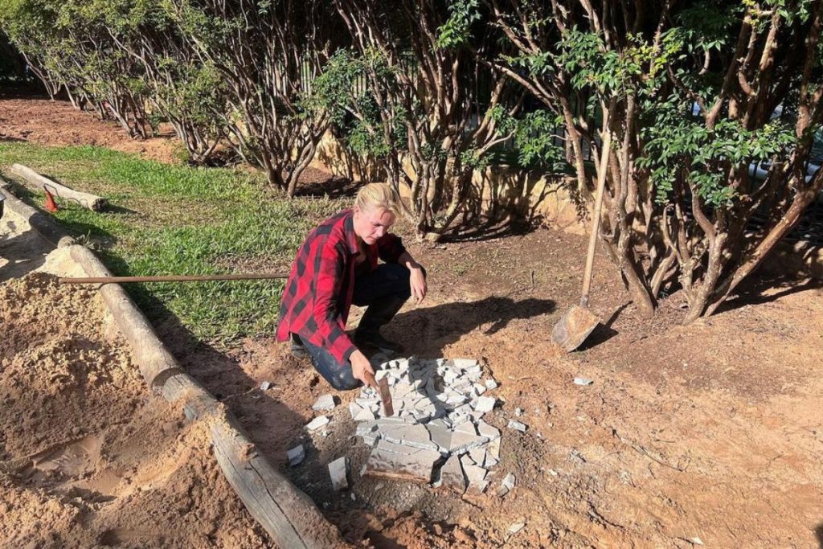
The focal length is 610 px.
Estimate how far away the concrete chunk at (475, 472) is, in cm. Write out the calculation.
Endpoints: (467, 454), (475, 494)
Physical size ≈ 19.1 cm
Size in the image = √((475 − 467)² + (494 − 454)²) = 41 px
Distance from the camera = focal length × physical size ÷ size in the image = 610 × 19.1 ÷ 41 = 284.2 cm
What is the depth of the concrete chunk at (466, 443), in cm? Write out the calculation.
Endpoints: (451, 436), (488, 440)
Physical size ≈ 18.8 cm
Size in the image = √((488 − 451)² + (440 − 436)²) = 37 px
Distance from the camera = focal length × physical size ÷ size in the image = 610 × 18.8 ÷ 37 = 309.9 cm
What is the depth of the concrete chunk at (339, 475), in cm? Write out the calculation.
Endpoints: (336, 459), (343, 489)
Physical size ≈ 14.8 cm
Size in the image = √((343 − 336)² + (489 − 459)²) = 31 px
Distance from the camera = focal length × physical size ÷ size in the image = 610 × 14.8 ÷ 31 = 291.2 cm
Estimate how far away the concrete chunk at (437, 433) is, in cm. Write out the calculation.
Endpoints: (425, 425), (449, 451)
Physical size ≈ 18.0 cm
Size in the image = √((449 − 425)² + (451 − 425)²) = 35 px
Distance from the camera = focal length × physical size ÷ size in the image = 610 × 18.0 ÷ 35 = 313.7 cm
